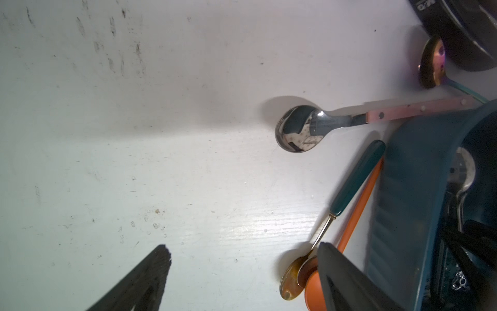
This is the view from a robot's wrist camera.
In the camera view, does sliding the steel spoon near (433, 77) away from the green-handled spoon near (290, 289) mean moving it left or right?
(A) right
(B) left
(A) right
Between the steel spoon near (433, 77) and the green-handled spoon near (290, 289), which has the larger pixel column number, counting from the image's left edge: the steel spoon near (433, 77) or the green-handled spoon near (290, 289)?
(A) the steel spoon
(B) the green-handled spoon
(A) the steel spoon
